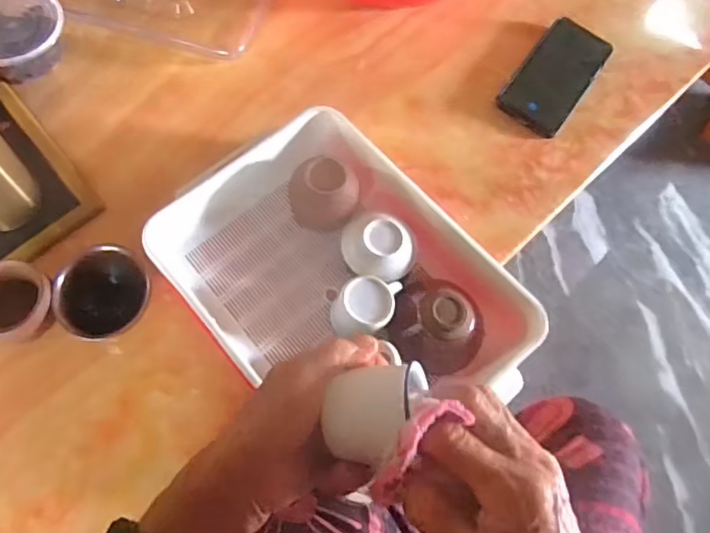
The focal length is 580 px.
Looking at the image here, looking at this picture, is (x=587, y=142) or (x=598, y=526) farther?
(x=587, y=142)

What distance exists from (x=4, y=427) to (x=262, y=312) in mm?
248

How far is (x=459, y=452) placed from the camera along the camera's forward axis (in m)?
0.30

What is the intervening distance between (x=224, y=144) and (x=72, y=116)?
0.17 metres

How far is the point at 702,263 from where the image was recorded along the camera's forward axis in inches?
53.41

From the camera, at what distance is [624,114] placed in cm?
71.8

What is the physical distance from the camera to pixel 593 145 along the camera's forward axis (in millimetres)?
673

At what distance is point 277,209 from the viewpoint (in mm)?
592

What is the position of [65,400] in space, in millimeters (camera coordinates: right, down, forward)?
(-260, 120, 498)

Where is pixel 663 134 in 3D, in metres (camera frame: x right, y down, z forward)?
(0.659, -0.297, 1.361)

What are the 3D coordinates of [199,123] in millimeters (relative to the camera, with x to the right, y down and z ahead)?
(-177, -162, 623)

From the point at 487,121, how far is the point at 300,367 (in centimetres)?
44.9

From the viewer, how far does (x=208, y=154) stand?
24.26 inches

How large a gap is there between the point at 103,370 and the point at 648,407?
1.06 meters

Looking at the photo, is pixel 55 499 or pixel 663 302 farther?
pixel 663 302

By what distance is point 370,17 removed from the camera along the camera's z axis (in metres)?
0.71

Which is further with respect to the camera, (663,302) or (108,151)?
(663,302)

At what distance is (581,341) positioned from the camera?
1.25 m

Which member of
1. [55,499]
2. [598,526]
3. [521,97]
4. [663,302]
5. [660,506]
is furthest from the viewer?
[663,302]

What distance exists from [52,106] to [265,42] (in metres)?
0.26

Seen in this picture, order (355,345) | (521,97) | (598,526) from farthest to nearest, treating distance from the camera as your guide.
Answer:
(521,97) → (598,526) → (355,345)

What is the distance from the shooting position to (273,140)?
22.10 inches

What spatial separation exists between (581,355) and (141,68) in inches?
39.51
